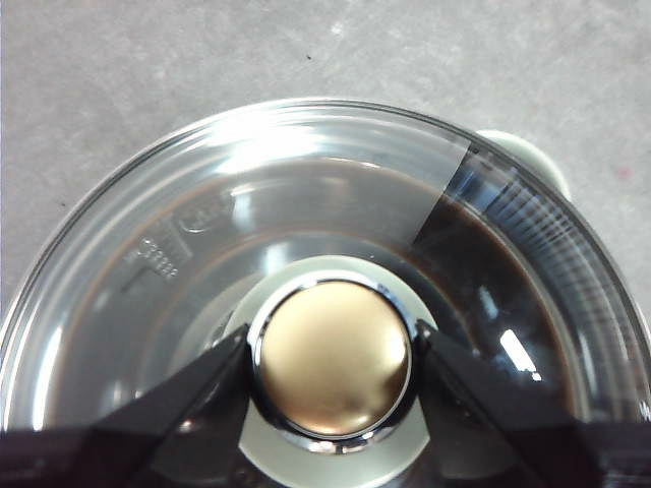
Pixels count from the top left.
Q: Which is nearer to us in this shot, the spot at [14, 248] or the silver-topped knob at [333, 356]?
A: The closer one is the silver-topped knob at [333, 356].
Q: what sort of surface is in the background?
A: a mottled grey surface
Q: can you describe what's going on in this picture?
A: the camera is looking straight down at a clear, round lid with a shiny metallic-topped knob in the middle. dark gripper parts sit on either side of the knob, and light reflects off the lid. a mottled grey surface shows behind it, with part of a pale rounded object peeking out at the upper right.
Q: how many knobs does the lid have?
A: just one
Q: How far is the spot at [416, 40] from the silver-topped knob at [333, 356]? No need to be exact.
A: Around 380 millimeters.
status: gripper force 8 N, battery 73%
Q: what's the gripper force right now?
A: the gripper force is 8 N.
